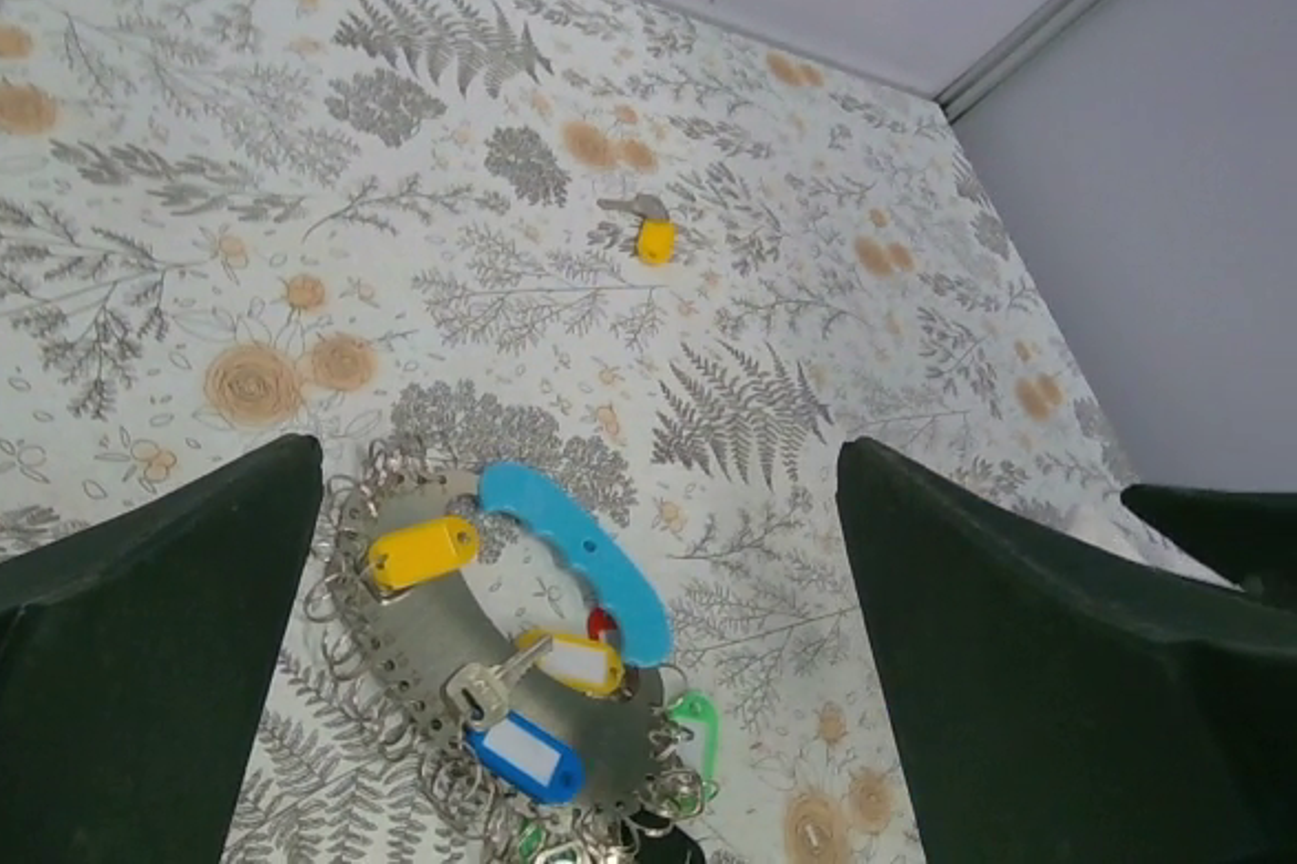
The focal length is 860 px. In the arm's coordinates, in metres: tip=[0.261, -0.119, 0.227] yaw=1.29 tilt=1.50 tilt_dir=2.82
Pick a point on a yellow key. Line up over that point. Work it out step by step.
Yellow key: at (409, 555)
Spot straight below the gripper: (274, 703)
Offset right in the picture: about 0.040 m
Offset up in the picture: about 0.060 m
Picture right, in the arm's axes = (cos(yaw), sin(yaw)) = (cos(1.29), sin(1.29)) = (0.277, 0.961)
Picture up, in the arm's axes = (-sin(yaw), cos(yaw)) = (-0.961, 0.277)
Move = offset right * picture right + offset up * picture up = 0.040 * (0.277, 0.961) + 0.060 * (-0.961, 0.277) = (-0.047, 0.055) m
New position = tip + move = (0.261, -0.119) + (-0.047, 0.055) = (0.214, -0.064) m
Length of the move = sqrt((-0.047)^2 + 0.055^2) = 0.072 m
Lined up before moving (within 0.02 m)? 0.072 >= 0.02, so no
